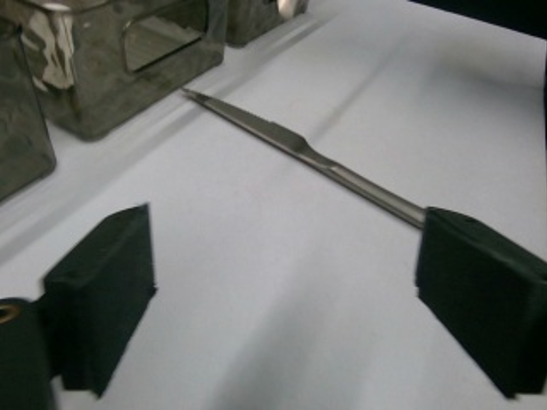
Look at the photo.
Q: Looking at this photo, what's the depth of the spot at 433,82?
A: 13.9 in
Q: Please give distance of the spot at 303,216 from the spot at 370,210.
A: 1.6 in
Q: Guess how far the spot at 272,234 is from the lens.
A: 7.8 in
